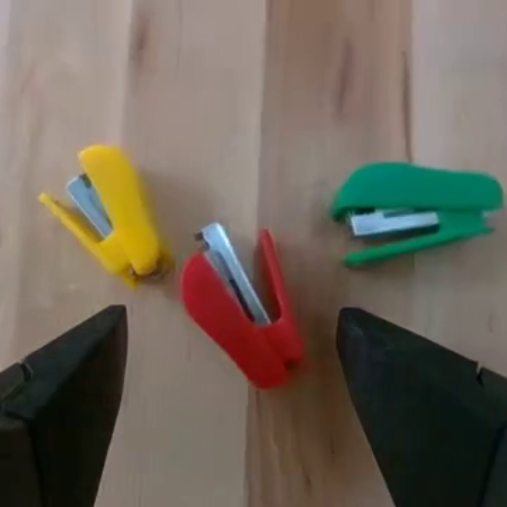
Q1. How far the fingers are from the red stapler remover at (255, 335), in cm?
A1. The red stapler remover at (255, 335) sits 0.6 centimeters from the gripper's fingertips.

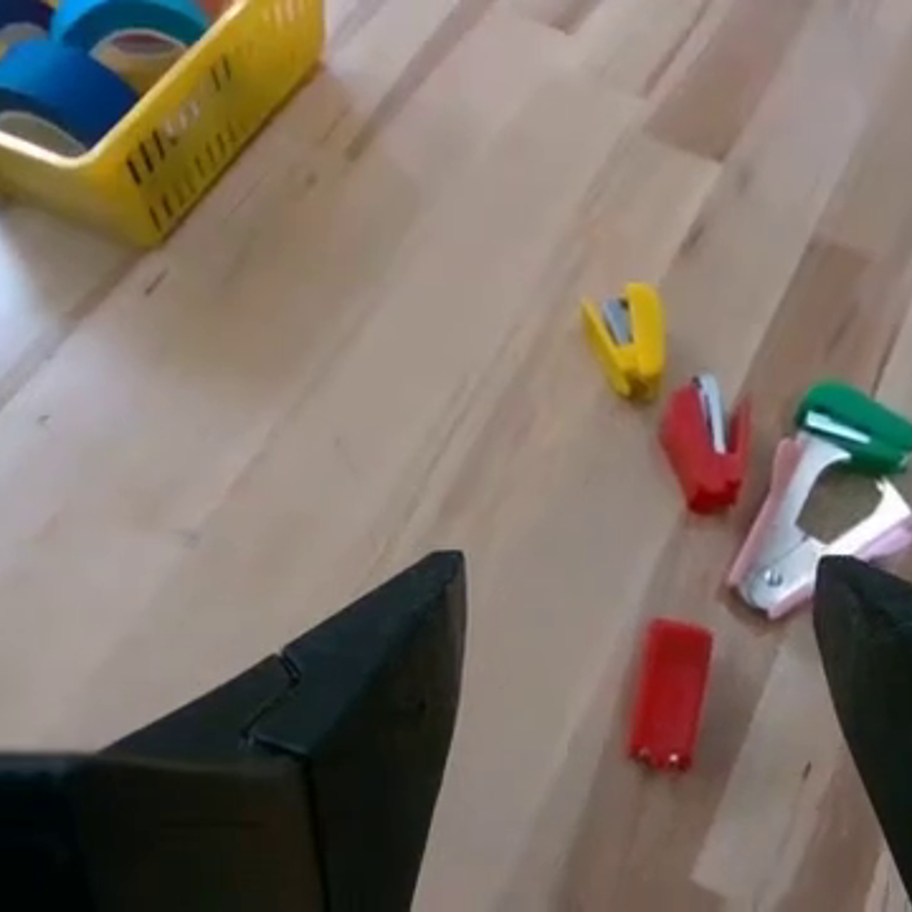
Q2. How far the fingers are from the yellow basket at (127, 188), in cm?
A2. The yellow basket at (127, 188) sits 25.8 centimeters from the gripper's fingertips.

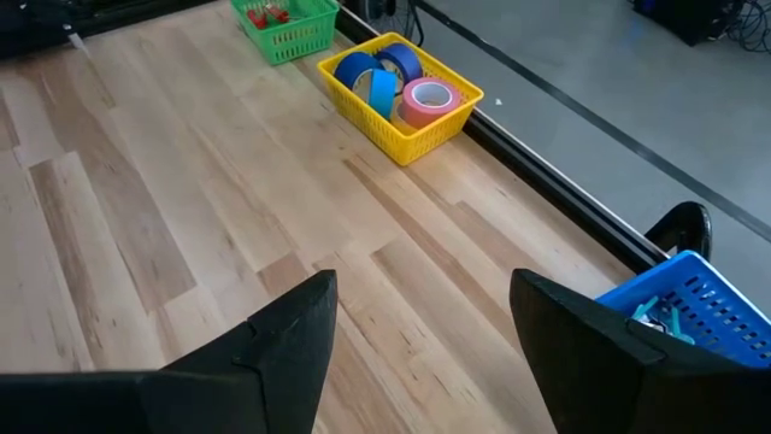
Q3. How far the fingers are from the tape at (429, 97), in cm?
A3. The tape at (429, 97) sits 34.3 centimeters from the gripper's fingertips.

